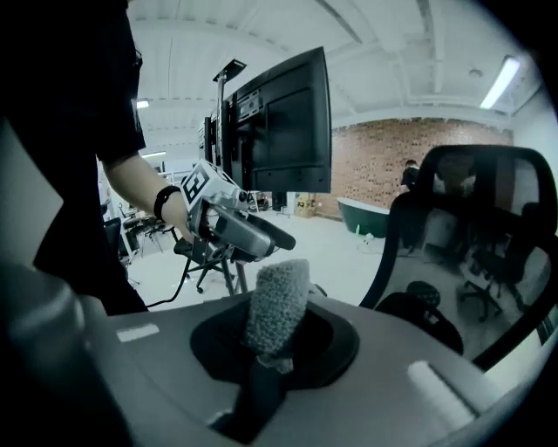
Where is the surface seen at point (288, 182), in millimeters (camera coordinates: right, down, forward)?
(31, -175, 540)

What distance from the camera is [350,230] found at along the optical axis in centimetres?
267.2

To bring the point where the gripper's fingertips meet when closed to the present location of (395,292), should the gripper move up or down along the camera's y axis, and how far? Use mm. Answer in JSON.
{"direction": "down", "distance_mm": 154}

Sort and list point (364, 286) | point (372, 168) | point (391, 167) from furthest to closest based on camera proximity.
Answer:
point (372, 168), point (391, 167), point (364, 286)

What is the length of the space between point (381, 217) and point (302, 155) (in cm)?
243.3

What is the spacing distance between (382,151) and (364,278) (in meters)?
2.581

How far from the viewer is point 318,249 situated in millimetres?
2085

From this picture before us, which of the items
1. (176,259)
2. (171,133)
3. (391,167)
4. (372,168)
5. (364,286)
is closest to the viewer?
(364,286)

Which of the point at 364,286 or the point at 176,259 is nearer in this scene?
the point at 364,286

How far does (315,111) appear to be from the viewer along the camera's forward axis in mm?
418

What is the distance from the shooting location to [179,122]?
2457 mm

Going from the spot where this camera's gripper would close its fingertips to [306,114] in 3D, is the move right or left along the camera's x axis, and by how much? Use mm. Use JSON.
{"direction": "right", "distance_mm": 110}

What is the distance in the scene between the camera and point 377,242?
7.005 feet

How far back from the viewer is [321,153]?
46.6cm

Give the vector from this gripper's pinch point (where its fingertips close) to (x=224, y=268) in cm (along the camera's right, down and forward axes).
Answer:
(-41.9, 28.6, 81.9)

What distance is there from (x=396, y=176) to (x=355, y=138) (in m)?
1.264

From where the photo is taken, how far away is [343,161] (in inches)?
113.40

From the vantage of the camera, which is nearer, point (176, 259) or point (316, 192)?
point (316, 192)

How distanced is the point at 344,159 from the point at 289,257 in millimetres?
2700

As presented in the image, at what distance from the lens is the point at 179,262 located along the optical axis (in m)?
1.738

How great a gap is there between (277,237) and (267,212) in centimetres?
441.8

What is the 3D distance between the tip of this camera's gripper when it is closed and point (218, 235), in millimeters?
106

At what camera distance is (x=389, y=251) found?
353mm

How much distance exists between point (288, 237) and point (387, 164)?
3.194 m

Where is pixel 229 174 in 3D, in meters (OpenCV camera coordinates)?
(-0.264, -0.256, 0.634)

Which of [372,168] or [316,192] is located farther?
[372,168]

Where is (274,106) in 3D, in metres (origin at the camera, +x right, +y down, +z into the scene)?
(-0.030, -0.539, 0.491)
